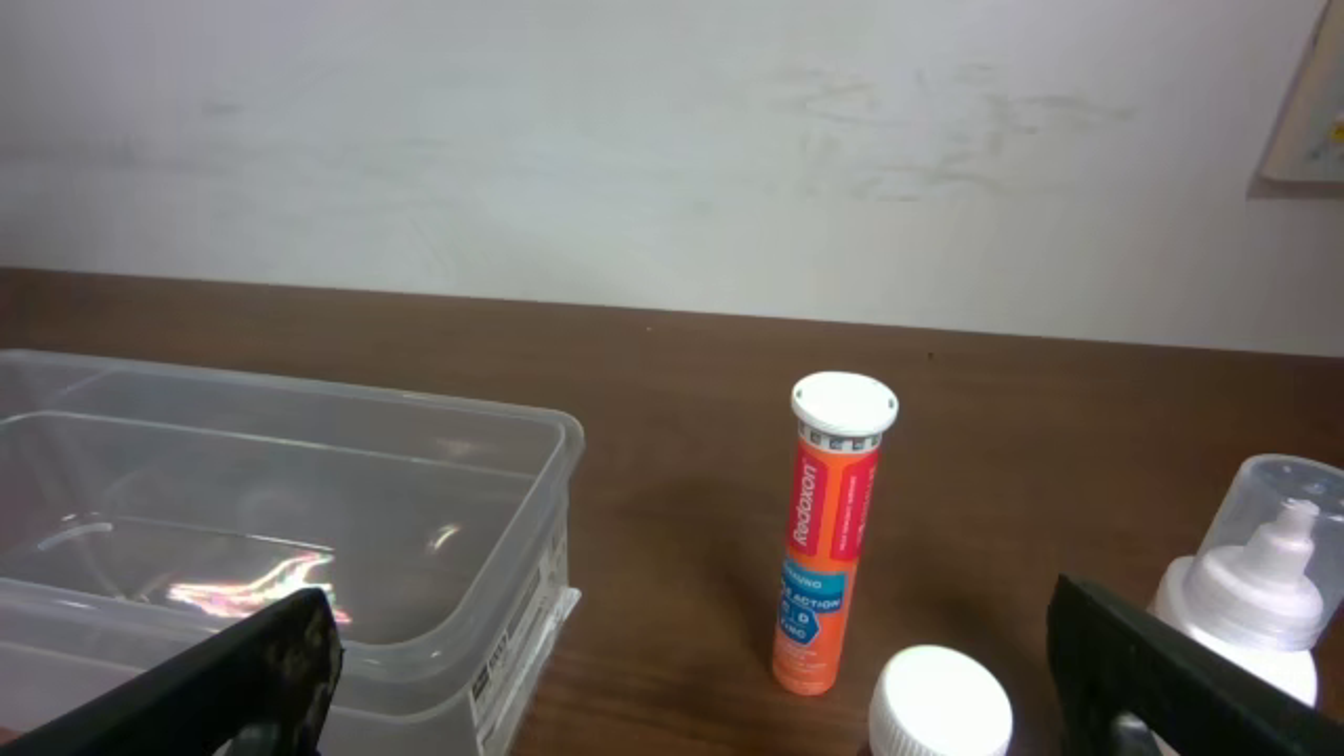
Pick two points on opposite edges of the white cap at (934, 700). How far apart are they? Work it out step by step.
Real span ≈ 2.9 cm
Opposite edges: (872, 700), (1006, 700)
Apparent span = 1006 - 872 = 134 px
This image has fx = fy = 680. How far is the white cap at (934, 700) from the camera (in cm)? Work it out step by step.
Depth = focal length × real span / apparent span = 680 × 2.9 / 134 = 14.7 cm
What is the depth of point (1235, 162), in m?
0.492
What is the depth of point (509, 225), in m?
0.612
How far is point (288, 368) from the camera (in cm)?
52.6
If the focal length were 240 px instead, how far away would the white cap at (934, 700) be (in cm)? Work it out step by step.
Depth = focal length × real span / apparent span = 240 × 2.9 / 134 = 5.2 cm
